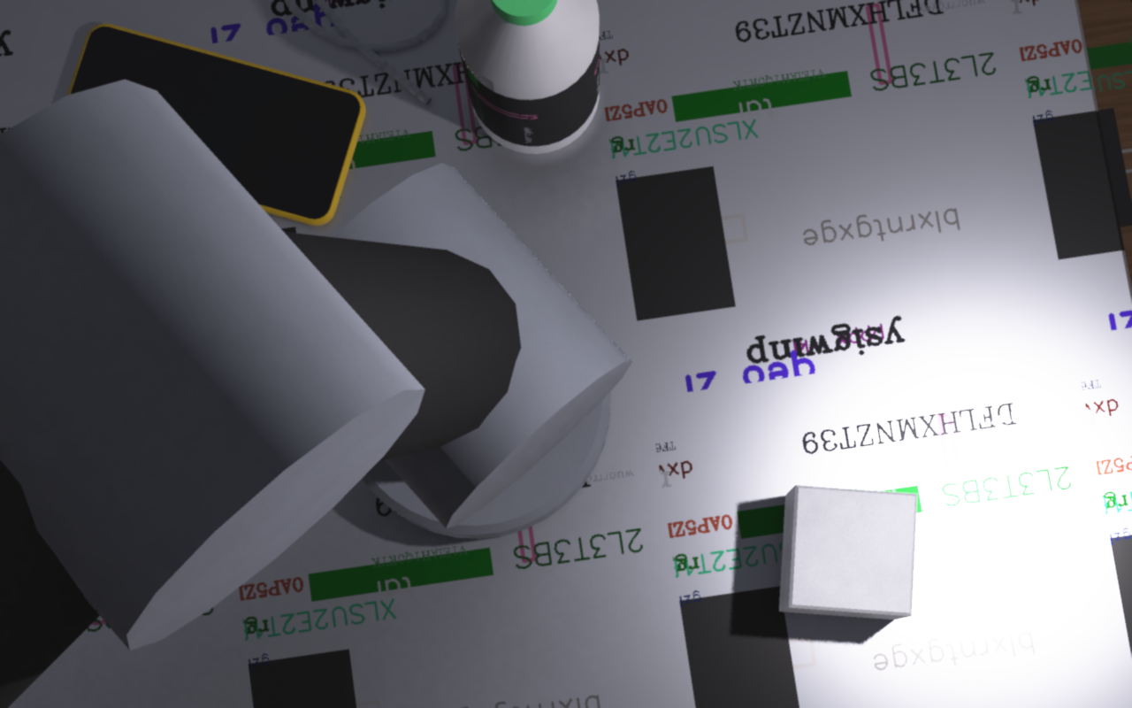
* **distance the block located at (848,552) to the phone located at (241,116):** 36.9 cm
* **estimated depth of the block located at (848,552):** 97.2 cm
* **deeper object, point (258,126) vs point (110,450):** point (258,126)
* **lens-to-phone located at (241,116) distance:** 105.9 cm
